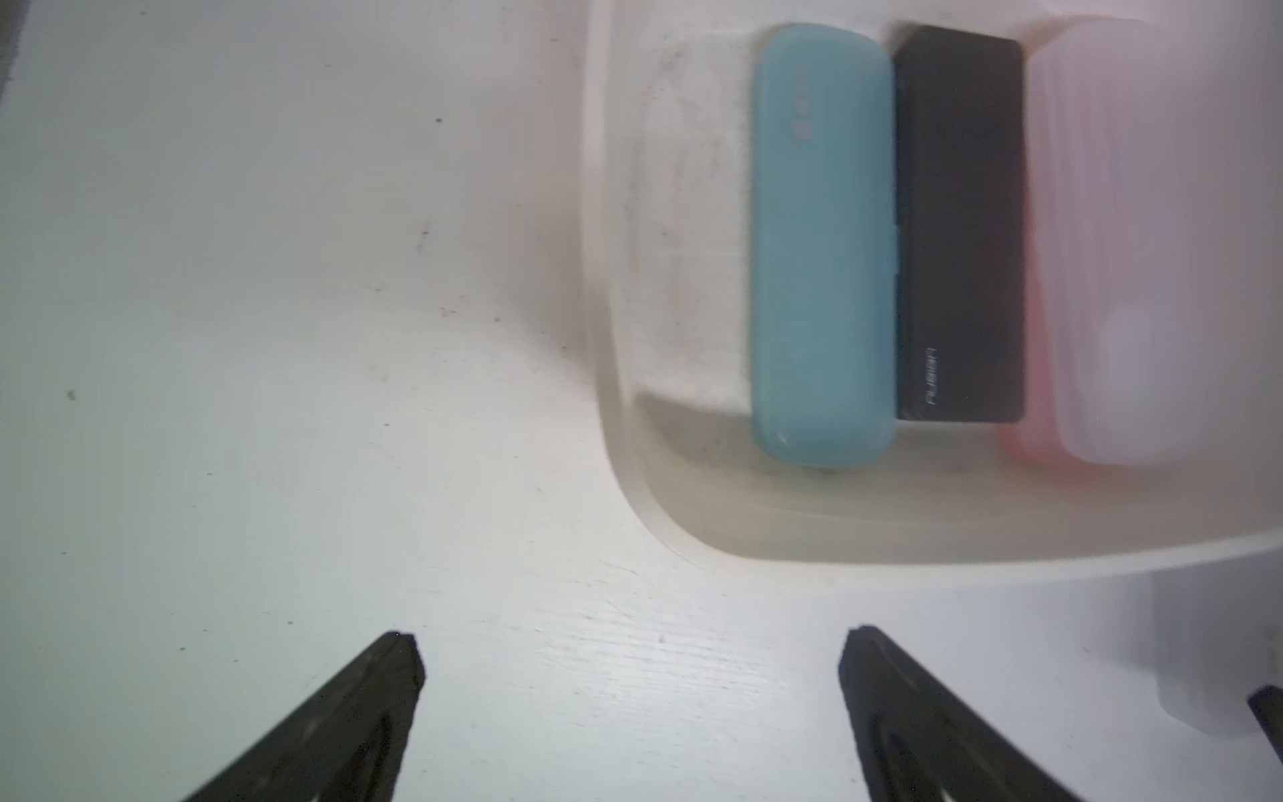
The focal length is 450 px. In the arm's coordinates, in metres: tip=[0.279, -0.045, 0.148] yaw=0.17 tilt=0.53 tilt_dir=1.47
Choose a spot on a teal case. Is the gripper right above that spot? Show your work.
Teal case: pixel (822, 90)
Where the gripper would land: (593, 512)
Offset right in the image ≈ 0.121 m
Offset up in the image ≈ 0.211 m
Image right, in the arm's axes = (cos(yaw), sin(yaw)) = (cos(0.17), sin(0.17)) = (0.986, 0.169)
Image up, in the arm's axes = (-sin(yaw), cos(yaw)) = (-0.169, 0.986)
Move = offset right · image right + offset up · image up = 0.121 · (0.986, 0.169) + 0.211 · (-0.169, 0.986) = (0.084, 0.228) m
New position = tip + move = (0.279, -0.045) + (0.084, 0.228) = (0.363, 0.183) m
Distance to move = √(0.084² + 0.228²) = 0.243 m
Lined up (within 0.02 m)? 0.243 ≥ 0.02, so no
